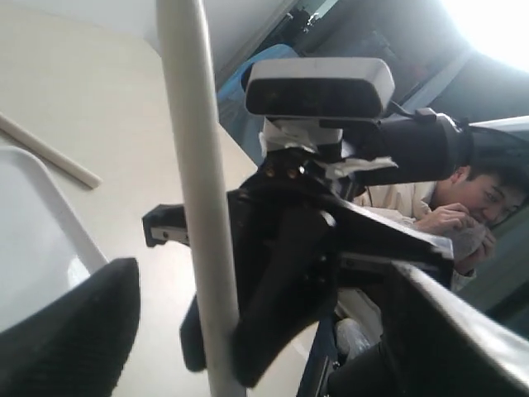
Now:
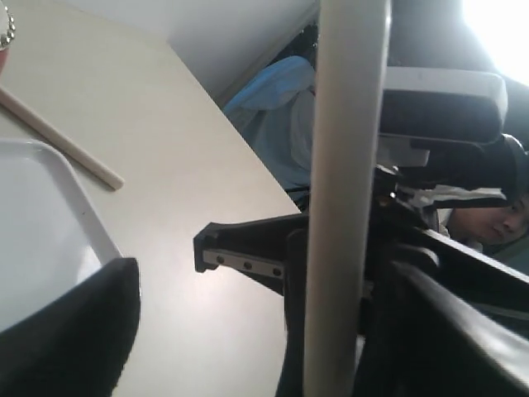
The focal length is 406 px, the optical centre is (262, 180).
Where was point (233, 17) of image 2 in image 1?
[210, 11]
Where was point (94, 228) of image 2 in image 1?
[72, 226]
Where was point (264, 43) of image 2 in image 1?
[244, 34]
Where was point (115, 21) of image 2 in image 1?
[90, 23]
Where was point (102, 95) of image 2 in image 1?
[78, 98]
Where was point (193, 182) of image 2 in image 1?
[172, 176]
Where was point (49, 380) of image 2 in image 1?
on the gripper
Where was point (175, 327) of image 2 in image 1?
[154, 314]
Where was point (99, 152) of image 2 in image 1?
[76, 154]
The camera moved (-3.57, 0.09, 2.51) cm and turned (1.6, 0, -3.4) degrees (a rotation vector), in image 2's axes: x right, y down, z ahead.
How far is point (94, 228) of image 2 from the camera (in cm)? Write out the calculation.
Same point in image 1: (72, 226)
Lens distortion: small
Without the rotation = (72, 226) rotated by (-1.6, 0, 3.4) degrees = (69, 226)
Disparity in x = 69 - 94 = -25 px
Pixels from centre = 69 - 262 = -193 px
Depth = (focal length * move right - pixels from centre * move ahead) / disparity = (406 * (-3.57) - (-193) * 2.51) / (-25) = (-1449.42 - (-484.43)) / (-25) = -964.99 / (-25) = 38.6 cm
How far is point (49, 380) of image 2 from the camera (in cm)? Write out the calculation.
Same point in image 1: it moves with the camera, so can't triangulate
Depth by eye ≈ 7.0 cm
